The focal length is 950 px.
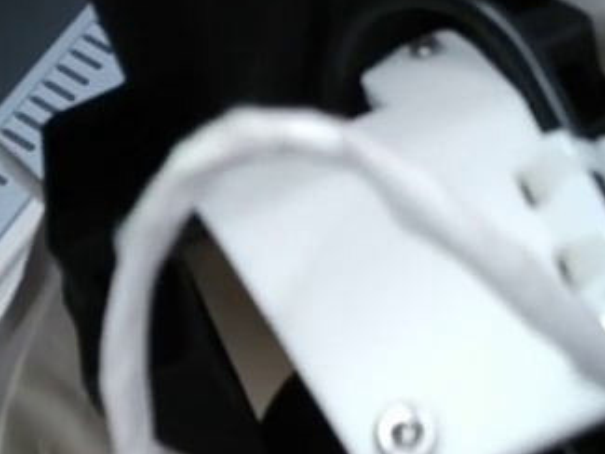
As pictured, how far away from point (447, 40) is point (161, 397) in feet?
0.266

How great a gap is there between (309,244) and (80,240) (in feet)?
0.159

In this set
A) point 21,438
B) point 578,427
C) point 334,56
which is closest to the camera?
point 578,427

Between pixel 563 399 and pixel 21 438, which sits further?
pixel 21 438

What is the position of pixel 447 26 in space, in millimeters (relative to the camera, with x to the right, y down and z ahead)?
(23, -30, 144)

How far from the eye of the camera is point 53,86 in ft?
1.425

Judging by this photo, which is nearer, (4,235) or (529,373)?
(529,373)

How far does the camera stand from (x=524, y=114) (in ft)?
0.416

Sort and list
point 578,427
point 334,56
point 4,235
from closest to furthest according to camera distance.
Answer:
point 578,427, point 334,56, point 4,235

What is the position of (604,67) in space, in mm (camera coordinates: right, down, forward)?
(54, -28, 167)

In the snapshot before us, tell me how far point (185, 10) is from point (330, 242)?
1.97 inches

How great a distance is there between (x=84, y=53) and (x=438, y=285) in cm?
36.4

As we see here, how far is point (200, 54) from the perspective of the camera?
15.2 centimetres

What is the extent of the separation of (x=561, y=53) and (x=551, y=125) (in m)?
0.033

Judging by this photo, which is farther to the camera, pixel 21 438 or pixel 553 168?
pixel 21 438

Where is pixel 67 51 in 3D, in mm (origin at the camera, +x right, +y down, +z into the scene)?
(-113, -85, 444)

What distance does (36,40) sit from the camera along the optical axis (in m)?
0.442

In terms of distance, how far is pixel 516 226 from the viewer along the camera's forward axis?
0.118 meters

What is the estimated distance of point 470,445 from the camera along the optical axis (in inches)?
4.09

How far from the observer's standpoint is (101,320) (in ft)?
0.532

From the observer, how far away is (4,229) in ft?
1.319

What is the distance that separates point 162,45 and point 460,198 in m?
0.060

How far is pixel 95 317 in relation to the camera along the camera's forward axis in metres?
0.162
